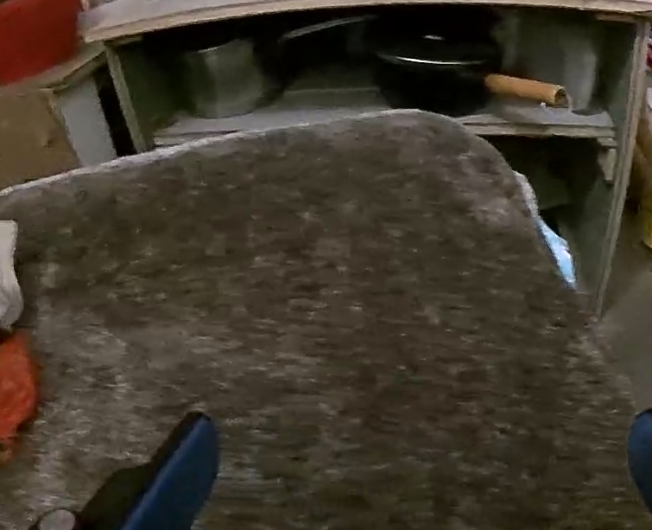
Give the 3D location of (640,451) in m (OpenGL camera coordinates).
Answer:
(0.064, -0.040, -0.092)

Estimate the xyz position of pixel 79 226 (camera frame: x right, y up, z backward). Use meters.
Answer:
(-0.171, 0.025, -0.340)

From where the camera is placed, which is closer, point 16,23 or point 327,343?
point 327,343

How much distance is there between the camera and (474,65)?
65.0 cm

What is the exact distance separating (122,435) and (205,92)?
71.1 centimetres

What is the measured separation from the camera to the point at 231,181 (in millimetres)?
348

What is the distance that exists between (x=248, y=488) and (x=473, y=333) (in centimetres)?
11.1

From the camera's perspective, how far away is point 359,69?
0.883 m

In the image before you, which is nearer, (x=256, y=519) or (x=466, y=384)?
(x=256, y=519)

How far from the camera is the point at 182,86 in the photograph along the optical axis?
838 millimetres

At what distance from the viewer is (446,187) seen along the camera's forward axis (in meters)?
0.300

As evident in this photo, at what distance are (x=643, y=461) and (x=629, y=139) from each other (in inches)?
26.50

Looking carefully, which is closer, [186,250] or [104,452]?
[104,452]

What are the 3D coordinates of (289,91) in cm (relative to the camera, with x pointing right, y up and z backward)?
(-6.8, 29.3, -87.2)

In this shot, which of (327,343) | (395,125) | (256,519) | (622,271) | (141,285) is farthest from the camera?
(622,271)

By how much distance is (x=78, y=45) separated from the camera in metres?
0.760

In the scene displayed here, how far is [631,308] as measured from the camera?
2.791 ft

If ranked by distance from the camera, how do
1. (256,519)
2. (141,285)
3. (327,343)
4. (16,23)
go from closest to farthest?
(256,519) < (327,343) < (141,285) < (16,23)

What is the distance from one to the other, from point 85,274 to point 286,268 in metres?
0.130

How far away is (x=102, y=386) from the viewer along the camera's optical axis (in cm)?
22.9

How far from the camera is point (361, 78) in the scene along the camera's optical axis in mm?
864

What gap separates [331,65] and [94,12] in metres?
0.450

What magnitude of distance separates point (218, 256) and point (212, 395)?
0.312 feet
